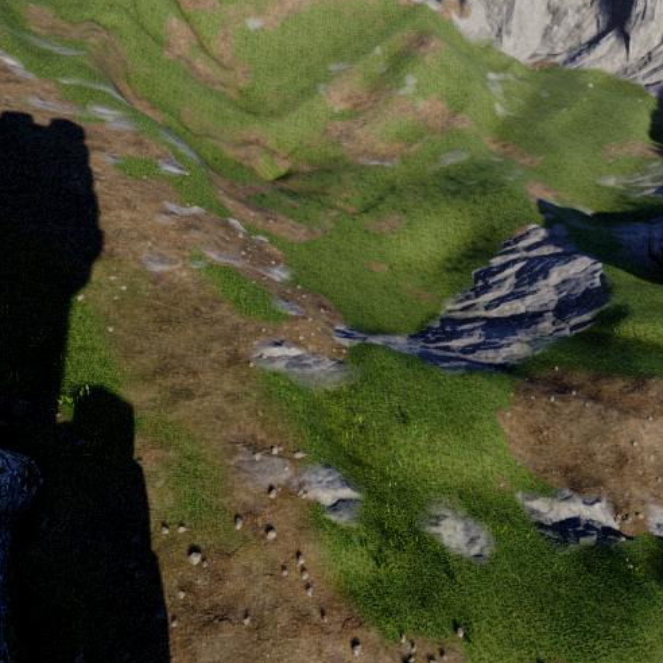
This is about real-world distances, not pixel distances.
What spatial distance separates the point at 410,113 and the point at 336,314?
116ft

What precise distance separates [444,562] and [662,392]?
1588cm

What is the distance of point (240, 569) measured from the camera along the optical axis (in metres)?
13.5

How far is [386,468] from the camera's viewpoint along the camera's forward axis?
18714 mm

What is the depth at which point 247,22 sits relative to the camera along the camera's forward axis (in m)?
49.4

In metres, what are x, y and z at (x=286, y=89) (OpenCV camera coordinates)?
(-5.35, -28.70, 48.74)

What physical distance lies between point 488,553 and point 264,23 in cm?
5886

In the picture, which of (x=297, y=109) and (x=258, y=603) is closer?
(x=258, y=603)

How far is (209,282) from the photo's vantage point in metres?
22.6

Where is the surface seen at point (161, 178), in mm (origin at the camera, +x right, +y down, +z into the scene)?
(-10822, -9797, 26893)

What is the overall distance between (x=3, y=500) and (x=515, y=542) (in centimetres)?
1669

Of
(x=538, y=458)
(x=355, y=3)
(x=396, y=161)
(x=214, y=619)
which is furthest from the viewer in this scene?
(x=355, y=3)

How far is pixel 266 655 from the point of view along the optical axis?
39.9ft

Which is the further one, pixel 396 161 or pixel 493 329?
pixel 396 161

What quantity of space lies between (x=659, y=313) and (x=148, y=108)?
42.8 meters

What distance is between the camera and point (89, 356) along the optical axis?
1715 cm

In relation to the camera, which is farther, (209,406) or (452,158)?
(452,158)

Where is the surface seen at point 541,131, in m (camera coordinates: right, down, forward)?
(26.41, -25.32, 51.63)

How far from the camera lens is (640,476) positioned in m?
20.3

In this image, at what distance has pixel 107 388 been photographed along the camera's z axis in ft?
53.5

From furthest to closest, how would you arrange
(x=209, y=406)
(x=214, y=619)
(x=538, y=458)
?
(x=538, y=458) > (x=209, y=406) > (x=214, y=619)

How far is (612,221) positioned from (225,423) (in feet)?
141

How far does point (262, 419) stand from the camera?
1755 cm
